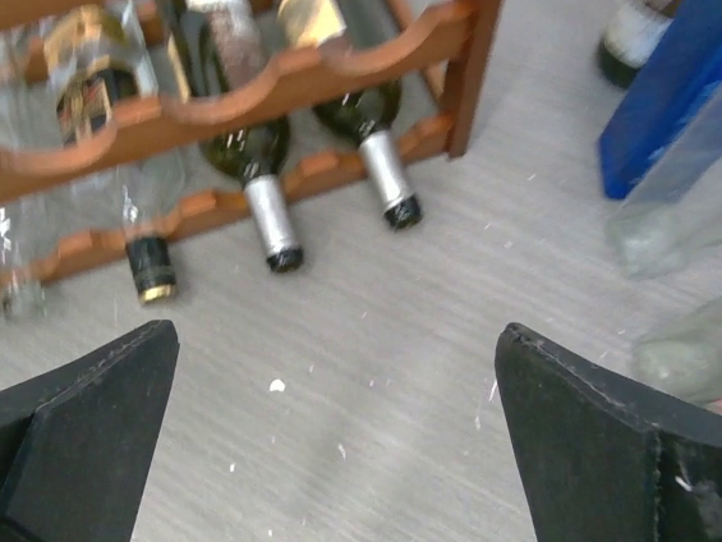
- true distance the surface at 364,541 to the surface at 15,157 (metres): 0.32
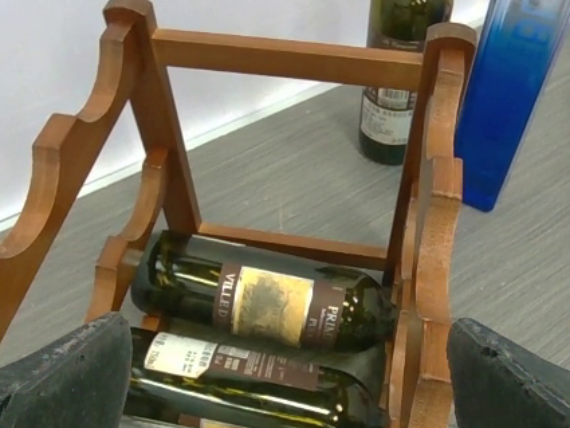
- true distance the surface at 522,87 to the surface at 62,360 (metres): 0.47
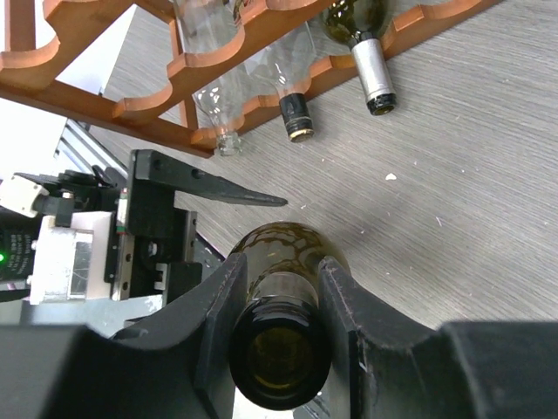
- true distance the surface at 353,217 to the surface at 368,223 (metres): 0.02
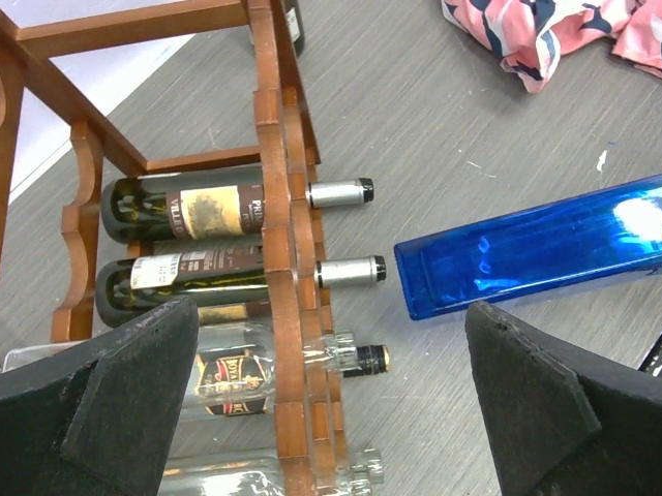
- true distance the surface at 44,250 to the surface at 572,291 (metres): 0.59
